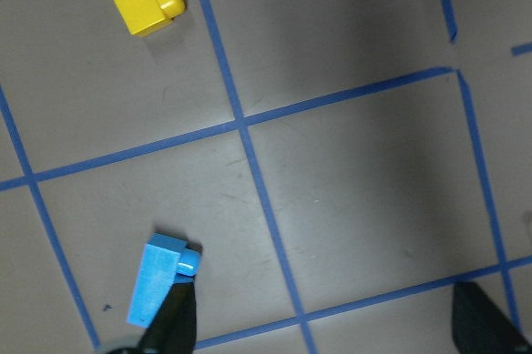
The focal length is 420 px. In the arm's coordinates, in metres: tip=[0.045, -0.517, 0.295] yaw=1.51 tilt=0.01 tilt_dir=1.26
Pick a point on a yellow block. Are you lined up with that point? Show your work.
Yellow block: at (147, 8)
Spot straight below the gripper: (303, 158)
Offset right in the picture: about -0.148 m
Offset up in the picture: about 0.154 m
Picture right, in the arm's axes = (cos(yaw), sin(yaw)) = (cos(1.51), sin(1.51)) = (0.061, 0.998)
Picture up, in the arm's axes = (-sin(yaw), cos(yaw)) = (-0.998, 0.061)
Move = offset right * picture right + offset up * picture up = -0.148 * (0.061, 0.998) + 0.154 * (-0.998, 0.061) = (-0.163, -0.138) m
Goal = tip + move = (0.045, -0.517) + (-0.163, -0.138) = (-0.118, -0.655) m
Length of the move = sqrt((-0.163)^2 + (-0.138)^2) = 0.214 m
Lined up (within 0.02 m)? 0.214 >= 0.02, so no
